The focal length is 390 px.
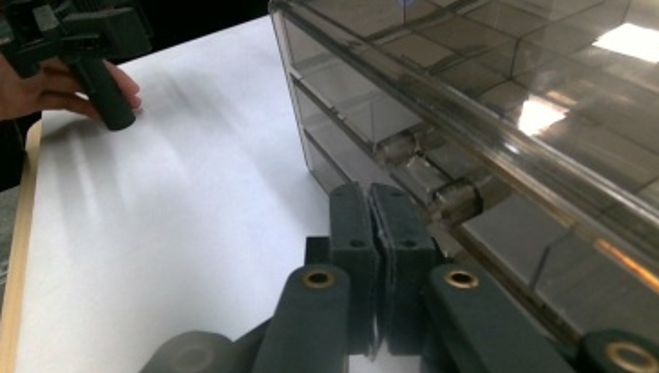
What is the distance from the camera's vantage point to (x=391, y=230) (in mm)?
81

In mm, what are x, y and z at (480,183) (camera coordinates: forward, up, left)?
(80, 1, -31)

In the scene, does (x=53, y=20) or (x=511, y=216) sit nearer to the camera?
(x=511, y=216)

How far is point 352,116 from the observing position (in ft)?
0.469

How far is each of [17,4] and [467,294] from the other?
296mm

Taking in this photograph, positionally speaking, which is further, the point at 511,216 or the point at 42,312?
the point at 42,312

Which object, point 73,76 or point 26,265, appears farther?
point 73,76

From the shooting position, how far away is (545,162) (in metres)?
0.069

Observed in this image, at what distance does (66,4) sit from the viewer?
9.81 inches

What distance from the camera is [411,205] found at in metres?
0.093

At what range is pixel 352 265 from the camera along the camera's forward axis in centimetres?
7.6

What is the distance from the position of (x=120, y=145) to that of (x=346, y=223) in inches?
11.04

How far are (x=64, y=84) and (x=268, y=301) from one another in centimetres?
26.8

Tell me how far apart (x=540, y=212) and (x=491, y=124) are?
22 mm

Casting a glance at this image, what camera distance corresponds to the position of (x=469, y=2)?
21.8cm

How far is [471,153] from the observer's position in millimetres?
79

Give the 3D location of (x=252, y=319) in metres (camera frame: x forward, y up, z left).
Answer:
(0.181, -0.062, 0.035)
